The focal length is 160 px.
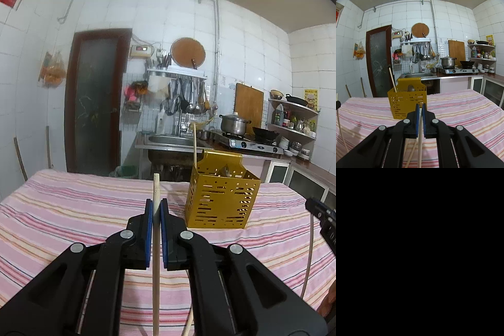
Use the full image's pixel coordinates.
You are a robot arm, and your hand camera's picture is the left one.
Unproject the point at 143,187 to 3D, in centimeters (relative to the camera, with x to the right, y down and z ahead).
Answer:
(-7.3, 6.0, 47.5)

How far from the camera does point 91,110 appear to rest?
55.73 inches

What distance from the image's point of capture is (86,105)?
138.6cm

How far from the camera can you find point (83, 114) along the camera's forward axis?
4.653 ft

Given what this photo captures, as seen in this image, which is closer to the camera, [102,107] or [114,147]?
[102,107]

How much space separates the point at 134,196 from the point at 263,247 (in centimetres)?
35.4

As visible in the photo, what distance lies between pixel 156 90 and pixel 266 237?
1.337m

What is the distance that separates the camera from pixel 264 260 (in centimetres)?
24.0

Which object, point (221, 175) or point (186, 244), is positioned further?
point (221, 175)

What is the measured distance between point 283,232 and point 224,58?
1.767 m

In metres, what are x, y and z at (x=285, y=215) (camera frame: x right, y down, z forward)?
(0.374, 0.149, 0.388)

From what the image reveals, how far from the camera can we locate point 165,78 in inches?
51.07

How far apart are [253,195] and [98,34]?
187.2 cm

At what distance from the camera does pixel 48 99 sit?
1253 millimetres

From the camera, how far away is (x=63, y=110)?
4.401 ft

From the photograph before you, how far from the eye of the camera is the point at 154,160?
119.1 centimetres

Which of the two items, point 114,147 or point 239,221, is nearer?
point 239,221
